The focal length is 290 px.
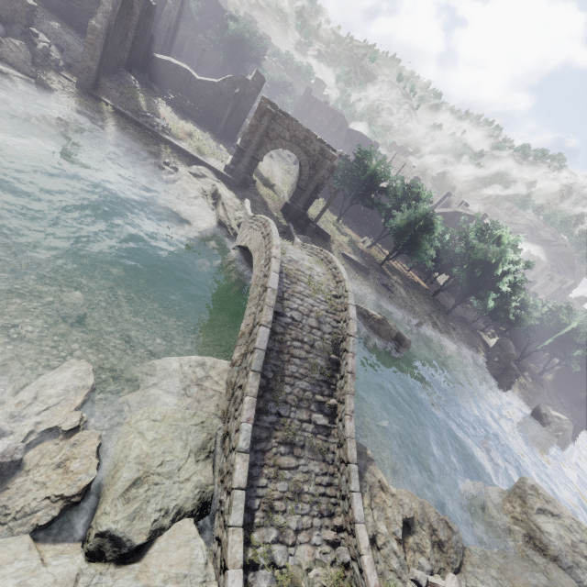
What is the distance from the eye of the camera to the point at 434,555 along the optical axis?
974cm

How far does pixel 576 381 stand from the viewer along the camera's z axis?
54000 mm

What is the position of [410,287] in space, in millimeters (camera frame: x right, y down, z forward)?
(14692, -749, 36875)

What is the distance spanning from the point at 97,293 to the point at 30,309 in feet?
7.35

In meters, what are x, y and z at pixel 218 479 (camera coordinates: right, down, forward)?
(-1.98, 4.91, 7.76)

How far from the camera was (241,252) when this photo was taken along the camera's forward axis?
17484 millimetres

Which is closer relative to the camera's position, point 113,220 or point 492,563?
point 492,563

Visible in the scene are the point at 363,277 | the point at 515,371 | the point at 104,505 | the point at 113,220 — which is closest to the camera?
the point at 104,505

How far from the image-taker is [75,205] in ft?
46.2

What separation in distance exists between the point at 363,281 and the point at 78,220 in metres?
23.0

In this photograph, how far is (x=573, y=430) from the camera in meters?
47.5

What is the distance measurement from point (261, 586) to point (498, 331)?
7258 centimetres

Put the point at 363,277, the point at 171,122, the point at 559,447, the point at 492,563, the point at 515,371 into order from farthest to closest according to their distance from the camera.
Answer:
1. the point at 515,371
2. the point at 559,447
3. the point at 363,277
4. the point at 171,122
5. the point at 492,563

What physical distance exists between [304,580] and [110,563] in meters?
4.38

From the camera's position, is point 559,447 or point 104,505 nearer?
point 104,505

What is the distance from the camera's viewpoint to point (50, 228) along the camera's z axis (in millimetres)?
12297

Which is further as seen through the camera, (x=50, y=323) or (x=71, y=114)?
(x=71, y=114)

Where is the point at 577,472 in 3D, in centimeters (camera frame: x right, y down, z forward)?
(3361, 2123, 3475)

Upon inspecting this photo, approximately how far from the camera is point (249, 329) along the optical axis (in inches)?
392

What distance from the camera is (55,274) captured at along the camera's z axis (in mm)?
10711

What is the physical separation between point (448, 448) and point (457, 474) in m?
1.66

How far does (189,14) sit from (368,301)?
6185cm

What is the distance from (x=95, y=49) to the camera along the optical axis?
17969mm
